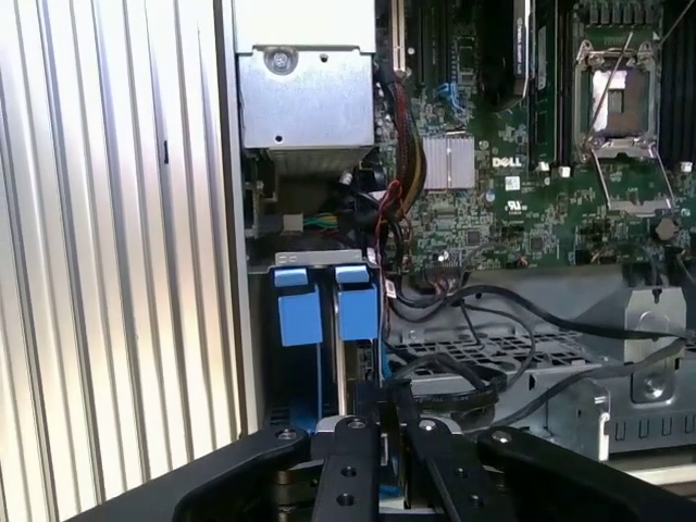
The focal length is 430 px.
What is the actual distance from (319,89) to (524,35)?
17.5cm

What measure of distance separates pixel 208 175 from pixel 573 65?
0.32 m

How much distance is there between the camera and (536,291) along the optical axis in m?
0.40

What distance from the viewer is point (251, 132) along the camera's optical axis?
20.0cm

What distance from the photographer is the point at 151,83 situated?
35.1cm

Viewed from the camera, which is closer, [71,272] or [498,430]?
[498,430]

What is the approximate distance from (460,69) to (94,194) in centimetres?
31.8

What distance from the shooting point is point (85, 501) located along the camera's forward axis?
0.37 meters

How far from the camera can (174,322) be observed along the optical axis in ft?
1.21

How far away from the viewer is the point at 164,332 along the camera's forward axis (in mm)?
369

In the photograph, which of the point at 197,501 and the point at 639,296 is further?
the point at 639,296

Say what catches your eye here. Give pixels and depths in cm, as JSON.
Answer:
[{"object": "blue drive carriers", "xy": [299, 315], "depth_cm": 22.0}]

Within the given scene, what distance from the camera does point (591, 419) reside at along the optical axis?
251 millimetres

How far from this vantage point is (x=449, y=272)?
36.6cm

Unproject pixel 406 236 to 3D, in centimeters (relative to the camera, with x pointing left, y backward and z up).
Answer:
(-4.9, -36.1, 2.5)

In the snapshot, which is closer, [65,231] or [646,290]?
[646,290]

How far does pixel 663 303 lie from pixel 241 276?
0.981 feet

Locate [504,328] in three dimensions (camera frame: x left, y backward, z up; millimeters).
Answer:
(-143, -393, -57)
